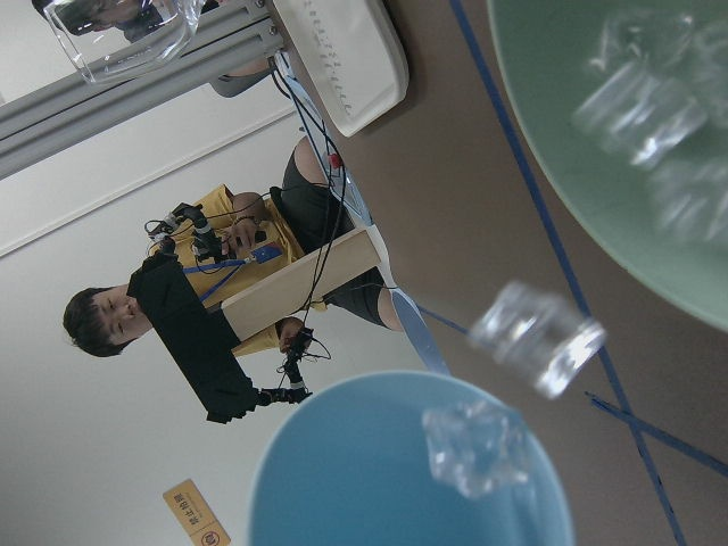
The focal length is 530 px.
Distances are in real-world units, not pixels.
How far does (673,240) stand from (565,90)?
0.179 feet

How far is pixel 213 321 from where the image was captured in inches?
48.59

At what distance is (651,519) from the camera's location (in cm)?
37.8

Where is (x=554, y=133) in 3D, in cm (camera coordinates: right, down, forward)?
(5.9, -4.4, 16.4)

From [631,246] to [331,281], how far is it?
3.741ft

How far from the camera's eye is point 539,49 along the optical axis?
15.7 centimetres

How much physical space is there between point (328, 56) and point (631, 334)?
36.6 centimetres

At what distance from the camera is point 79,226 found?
236.0 cm

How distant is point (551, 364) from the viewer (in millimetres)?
400

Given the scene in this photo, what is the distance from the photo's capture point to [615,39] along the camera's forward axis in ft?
0.511

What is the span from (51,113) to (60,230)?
2044mm

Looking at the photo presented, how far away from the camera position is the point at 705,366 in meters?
0.238

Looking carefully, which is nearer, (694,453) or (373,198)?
(694,453)

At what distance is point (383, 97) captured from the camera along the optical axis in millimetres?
410

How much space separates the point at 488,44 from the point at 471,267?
0.709 feet

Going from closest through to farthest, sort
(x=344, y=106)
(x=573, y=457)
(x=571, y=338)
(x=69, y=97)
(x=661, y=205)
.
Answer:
(x=661, y=205), (x=571, y=338), (x=573, y=457), (x=344, y=106), (x=69, y=97)

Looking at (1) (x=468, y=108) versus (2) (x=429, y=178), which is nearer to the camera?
(1) (x=468, y=108)

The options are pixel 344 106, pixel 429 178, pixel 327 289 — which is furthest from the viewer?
pixel 327 289

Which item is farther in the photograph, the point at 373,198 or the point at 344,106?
the point at 373,198

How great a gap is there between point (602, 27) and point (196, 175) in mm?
2463

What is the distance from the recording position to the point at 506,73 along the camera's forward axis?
0.161 m

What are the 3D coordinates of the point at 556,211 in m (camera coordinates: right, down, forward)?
(0.104, -0.035, 0.285)

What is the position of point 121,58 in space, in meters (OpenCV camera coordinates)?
(-0.184, -0.165, 0.399)
